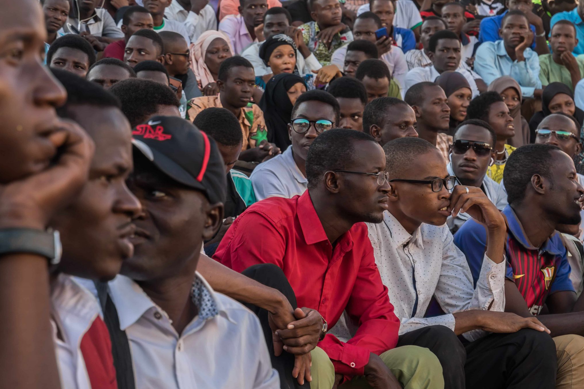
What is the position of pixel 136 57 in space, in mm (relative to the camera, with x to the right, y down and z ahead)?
(-1192, -1051, 5856)

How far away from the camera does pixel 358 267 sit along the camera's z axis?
3.25 metres

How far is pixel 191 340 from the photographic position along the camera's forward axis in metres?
1.90

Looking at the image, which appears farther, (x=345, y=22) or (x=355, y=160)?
(x=345, y=22)

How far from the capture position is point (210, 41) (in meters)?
7.14

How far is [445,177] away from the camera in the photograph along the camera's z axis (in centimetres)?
378

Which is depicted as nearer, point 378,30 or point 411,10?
point 378,30

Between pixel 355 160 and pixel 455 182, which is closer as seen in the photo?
pixel 355 160

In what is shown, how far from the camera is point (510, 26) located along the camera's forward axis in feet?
28.3

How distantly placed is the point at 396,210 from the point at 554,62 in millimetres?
5987

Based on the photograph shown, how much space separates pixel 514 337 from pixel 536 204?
3.44ft

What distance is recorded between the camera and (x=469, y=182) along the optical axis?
513 centimetres

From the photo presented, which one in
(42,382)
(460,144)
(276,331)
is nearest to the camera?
(42,382)

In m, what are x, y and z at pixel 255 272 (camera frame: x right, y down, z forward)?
(-0.12, 0.26, 2.51)

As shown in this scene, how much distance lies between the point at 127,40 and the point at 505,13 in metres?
6.11

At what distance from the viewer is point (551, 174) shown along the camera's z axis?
4.08m

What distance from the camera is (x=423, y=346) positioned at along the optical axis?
3113 mm

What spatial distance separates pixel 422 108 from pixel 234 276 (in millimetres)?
4148

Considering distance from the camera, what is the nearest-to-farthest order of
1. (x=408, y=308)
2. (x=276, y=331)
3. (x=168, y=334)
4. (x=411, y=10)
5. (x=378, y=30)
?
(x=168, y=334)
(x=276, y=331)
(x=408, y=308)
(x=378, y=30)
(x=411, y=10)

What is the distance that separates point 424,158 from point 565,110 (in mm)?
4214

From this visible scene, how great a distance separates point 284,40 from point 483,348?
14.3ft

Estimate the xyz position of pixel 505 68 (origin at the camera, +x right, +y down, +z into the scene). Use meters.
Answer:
(2.40, -1.43, 8.55)

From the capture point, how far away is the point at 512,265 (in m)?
3.80
